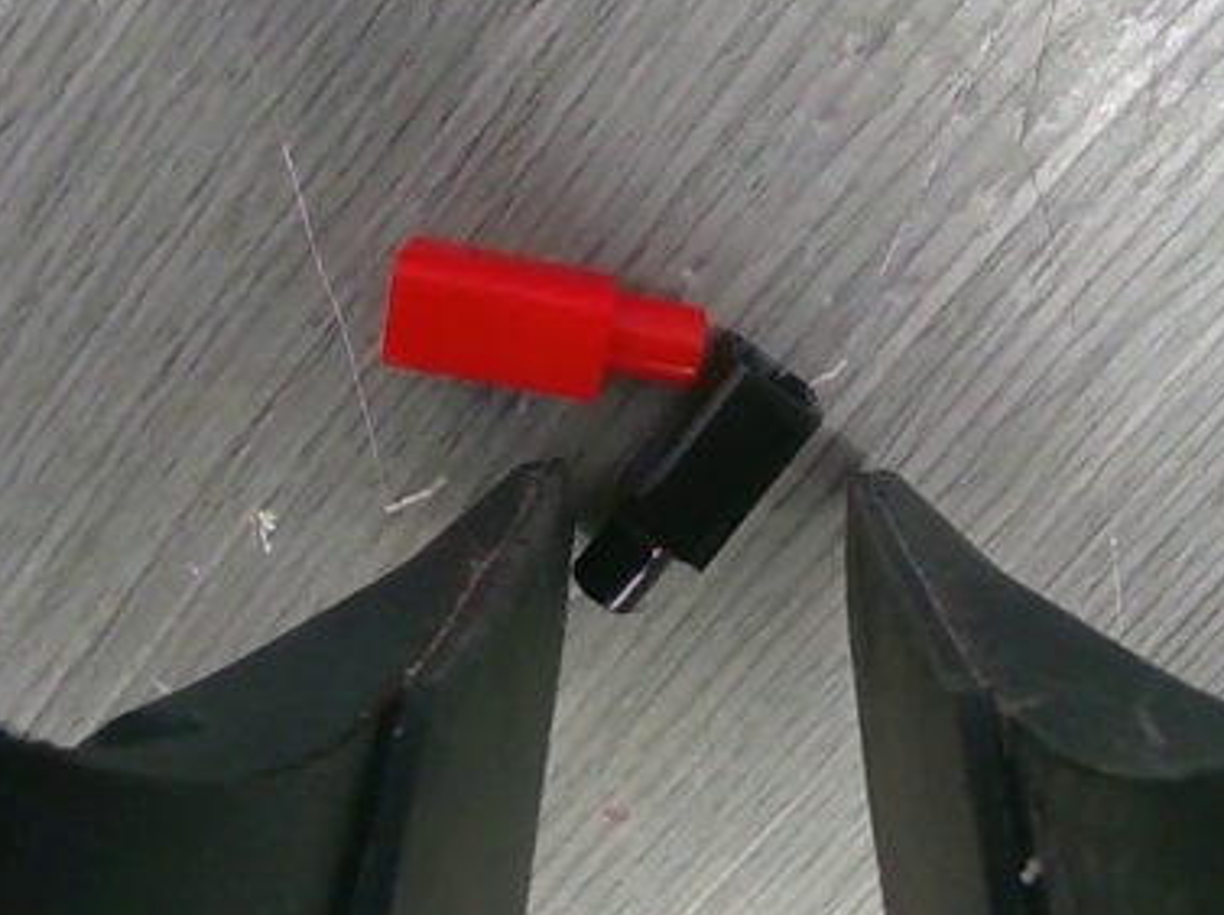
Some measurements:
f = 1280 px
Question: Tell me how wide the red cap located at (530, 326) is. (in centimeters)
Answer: The physical width of the red cap located at (530, 326) comes out to 1.3 cm.

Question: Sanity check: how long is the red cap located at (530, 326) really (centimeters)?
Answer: Lengthwise, the red cap located at (530, 326) comes in at around 3.3 cm.

